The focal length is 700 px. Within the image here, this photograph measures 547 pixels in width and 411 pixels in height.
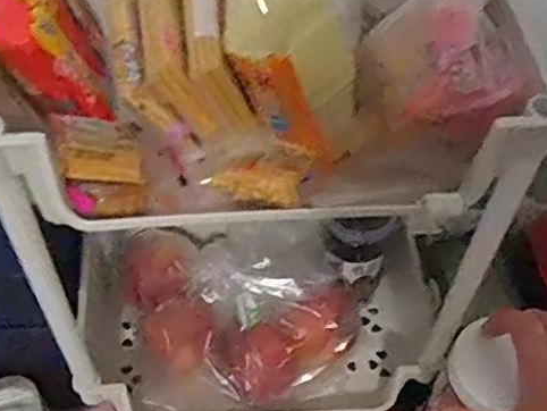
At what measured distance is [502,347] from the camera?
1.407 feet

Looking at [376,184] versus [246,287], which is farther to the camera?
[246,287]

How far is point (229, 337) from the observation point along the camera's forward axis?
52.8 centimetres

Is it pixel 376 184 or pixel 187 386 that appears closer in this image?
pixel 376 184

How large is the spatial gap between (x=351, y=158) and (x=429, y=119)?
0.153ft

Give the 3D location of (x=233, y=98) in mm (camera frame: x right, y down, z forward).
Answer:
(-23, -58, 400)

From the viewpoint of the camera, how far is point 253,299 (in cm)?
53.9

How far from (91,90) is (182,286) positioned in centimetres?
21.1

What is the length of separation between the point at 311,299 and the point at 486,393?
0.162 m

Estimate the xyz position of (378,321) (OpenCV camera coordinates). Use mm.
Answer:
(97, 108, 633)

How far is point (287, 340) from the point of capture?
0.524 m

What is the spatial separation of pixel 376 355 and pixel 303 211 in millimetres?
301

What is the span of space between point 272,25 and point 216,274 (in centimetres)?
25.0

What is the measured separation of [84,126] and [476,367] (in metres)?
0.275

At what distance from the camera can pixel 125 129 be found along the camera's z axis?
365 mm

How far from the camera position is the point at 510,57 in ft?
1.247

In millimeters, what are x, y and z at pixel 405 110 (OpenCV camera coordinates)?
(69, -48, 373)

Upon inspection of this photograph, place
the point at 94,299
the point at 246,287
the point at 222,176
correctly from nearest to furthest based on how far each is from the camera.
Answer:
the point at 222,176 < the point at 246,287 < the point at 94,299

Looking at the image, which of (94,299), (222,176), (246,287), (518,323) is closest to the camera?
(222,176)

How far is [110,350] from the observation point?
0.599 m

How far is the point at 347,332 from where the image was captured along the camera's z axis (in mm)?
564

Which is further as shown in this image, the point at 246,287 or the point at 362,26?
the point at 246,287

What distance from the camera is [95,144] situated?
349 mm
